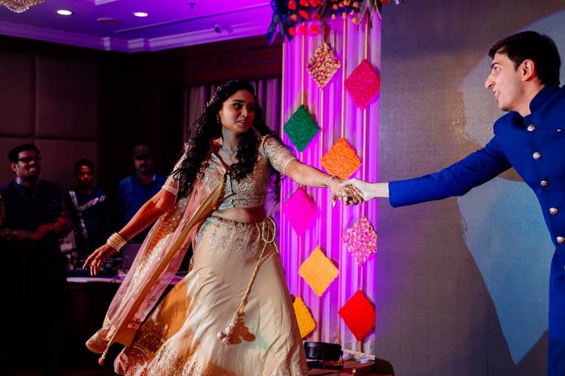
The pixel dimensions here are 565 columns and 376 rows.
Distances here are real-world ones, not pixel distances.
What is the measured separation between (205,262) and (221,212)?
0.25 metres

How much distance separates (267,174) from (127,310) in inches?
35.8

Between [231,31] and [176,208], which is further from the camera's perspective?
[231,31]

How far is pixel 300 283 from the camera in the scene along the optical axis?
5593mm

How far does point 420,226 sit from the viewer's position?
468 cm

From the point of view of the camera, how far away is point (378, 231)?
492cm

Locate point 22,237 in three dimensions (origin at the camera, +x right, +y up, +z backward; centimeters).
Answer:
(-176, -33, -474)

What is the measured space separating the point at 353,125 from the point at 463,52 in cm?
109

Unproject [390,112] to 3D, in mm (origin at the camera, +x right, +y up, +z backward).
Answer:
(768, 535, -4855)

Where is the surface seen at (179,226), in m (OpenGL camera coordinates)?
(-0.50, -0.18, -3.37)

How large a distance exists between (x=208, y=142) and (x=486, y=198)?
1.94 metres

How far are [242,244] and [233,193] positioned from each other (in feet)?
0.83

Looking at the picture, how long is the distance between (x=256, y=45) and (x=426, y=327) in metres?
3.67

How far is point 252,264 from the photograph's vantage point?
3110mm

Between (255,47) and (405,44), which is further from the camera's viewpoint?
(255,47)

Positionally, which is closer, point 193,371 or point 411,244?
point 193,371

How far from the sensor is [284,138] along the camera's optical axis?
569 centimetres

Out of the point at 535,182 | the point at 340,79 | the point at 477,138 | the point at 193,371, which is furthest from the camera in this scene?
the point at 340,79

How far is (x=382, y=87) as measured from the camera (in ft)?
16.1

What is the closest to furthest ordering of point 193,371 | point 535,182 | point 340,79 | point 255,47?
point 535,182
point 193,371
point 340,79
point 255,47

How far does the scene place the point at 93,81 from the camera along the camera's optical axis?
26.3 ft

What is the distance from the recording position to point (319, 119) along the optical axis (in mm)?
5412

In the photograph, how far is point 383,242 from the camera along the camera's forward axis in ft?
16.0
